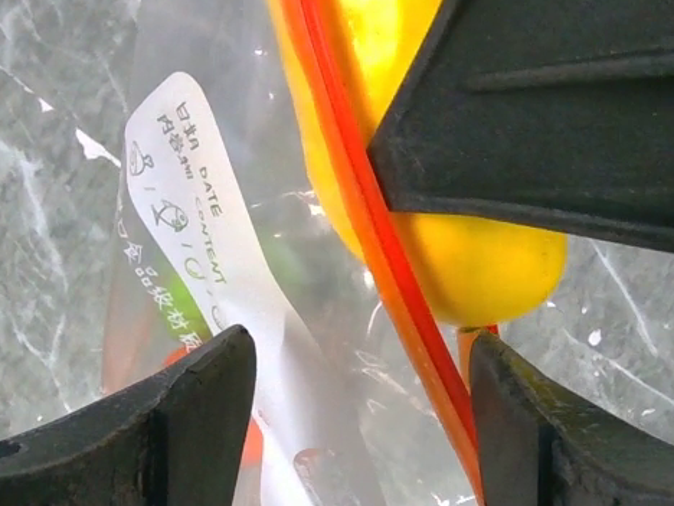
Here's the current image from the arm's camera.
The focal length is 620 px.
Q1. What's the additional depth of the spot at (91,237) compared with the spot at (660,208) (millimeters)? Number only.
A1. 273

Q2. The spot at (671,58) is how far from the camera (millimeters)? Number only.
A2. 73

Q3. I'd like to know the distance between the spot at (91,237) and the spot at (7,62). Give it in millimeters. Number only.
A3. 115

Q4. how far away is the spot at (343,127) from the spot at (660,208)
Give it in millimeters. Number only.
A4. 67

